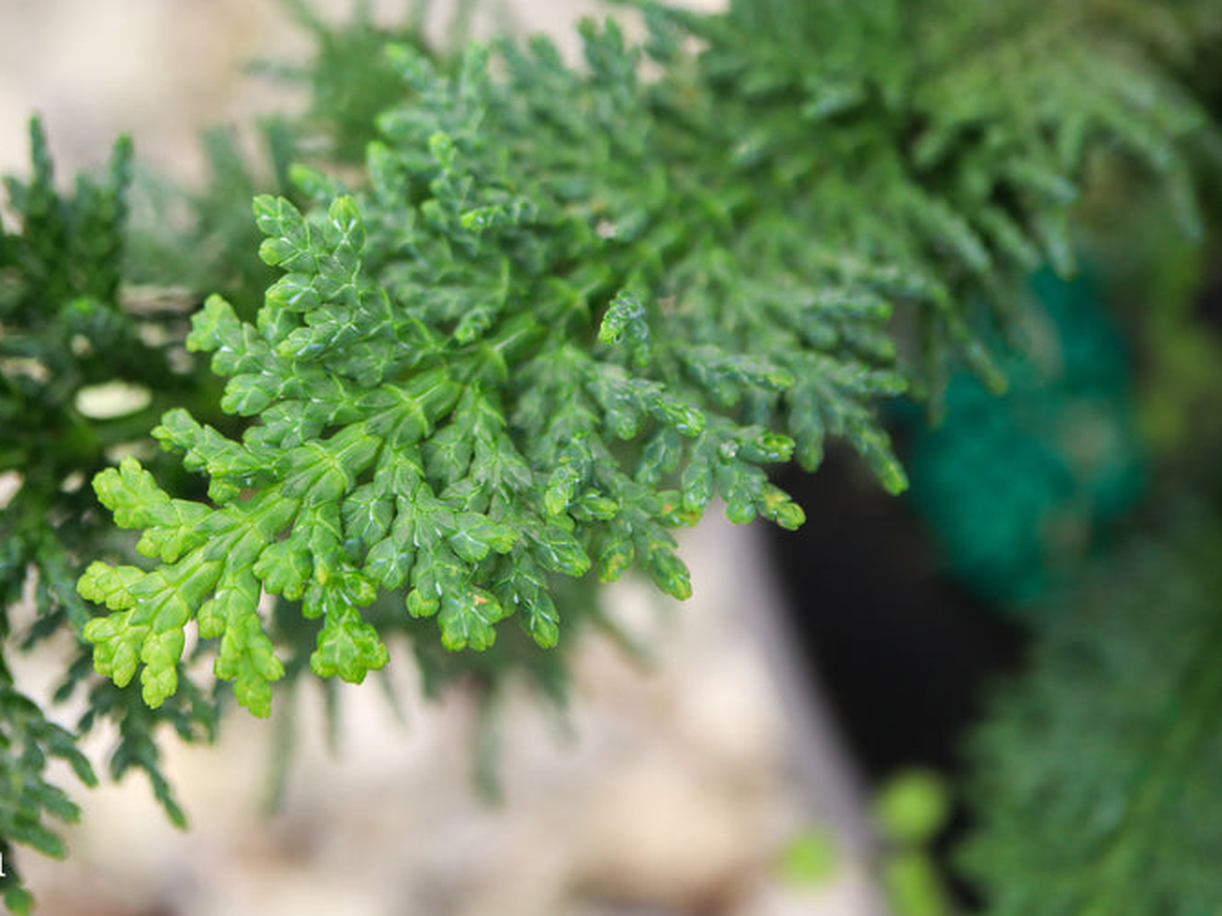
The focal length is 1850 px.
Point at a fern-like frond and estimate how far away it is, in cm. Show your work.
Location: (621, 294)
Edge pixels: (92, 623), (1092, 0)
Apparent size = sqrt((1092 - 92)^2 + (623 - 0)^2) = 1178 px
Physical size ≈ 10.0 cm
Depth = focal length * physical size / apparent size = 1850 * 10.0 / 1178 = 15.7 cm
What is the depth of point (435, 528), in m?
0.141
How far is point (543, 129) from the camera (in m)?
0.165
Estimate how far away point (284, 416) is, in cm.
14.4
